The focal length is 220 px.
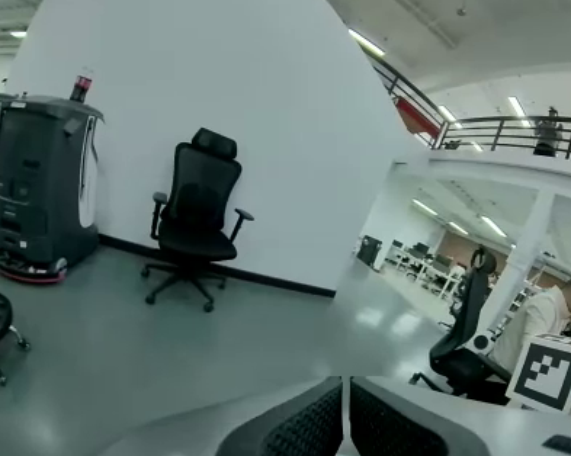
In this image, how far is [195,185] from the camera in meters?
1.700

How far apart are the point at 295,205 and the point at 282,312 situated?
3.234 feet

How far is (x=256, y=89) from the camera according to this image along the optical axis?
68.72 inches

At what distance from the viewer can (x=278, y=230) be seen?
212.6 centimetres

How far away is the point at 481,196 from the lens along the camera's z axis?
11.961 ft

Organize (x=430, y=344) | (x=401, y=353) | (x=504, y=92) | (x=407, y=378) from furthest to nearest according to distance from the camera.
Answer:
(x=504, y=92) → (x=430, y=344) → (x=401, y=353) → (x=407, y=378)

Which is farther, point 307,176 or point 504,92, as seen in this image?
point 504,92

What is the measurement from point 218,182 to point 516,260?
3302 mm

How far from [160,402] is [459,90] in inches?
279.71

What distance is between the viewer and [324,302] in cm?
228.4

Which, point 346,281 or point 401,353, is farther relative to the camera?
point 346,281

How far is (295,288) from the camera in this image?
2.326 meters

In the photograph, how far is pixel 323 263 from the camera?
2.334 m

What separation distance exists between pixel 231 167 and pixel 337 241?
126.3 centimetres

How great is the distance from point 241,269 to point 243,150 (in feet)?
3.533

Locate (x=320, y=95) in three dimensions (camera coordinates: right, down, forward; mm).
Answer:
(255, -1179, 1843)

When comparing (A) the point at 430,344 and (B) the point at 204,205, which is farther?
(A) the point at 430,344

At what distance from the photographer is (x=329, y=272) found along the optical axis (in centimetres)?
238.6

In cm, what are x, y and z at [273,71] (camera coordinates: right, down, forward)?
(-14.7, -128.8, 172.0)

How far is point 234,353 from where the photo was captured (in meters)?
1.178

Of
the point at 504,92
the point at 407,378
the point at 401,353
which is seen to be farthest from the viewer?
the point at 504,92

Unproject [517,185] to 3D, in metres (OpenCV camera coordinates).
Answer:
(3.045, -0.774, 1.979)

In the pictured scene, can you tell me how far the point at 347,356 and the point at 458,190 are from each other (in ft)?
15.308
